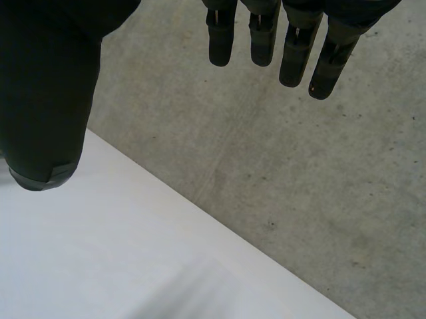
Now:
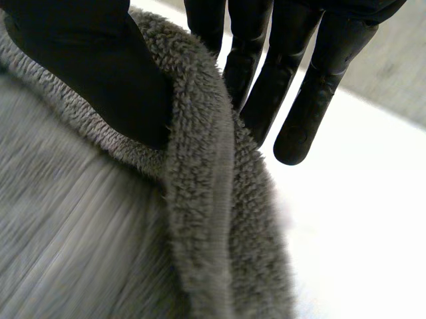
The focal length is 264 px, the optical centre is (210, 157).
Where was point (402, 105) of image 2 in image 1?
[282, 255]
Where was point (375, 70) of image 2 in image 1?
[262, 224]
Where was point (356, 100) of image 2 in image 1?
[247, 249]
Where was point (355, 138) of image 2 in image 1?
[232, 310]
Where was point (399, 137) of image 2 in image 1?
[274, 297]
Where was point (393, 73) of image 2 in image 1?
[274, 228]
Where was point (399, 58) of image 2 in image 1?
[277, 218]
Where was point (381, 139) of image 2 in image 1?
[257, 305]
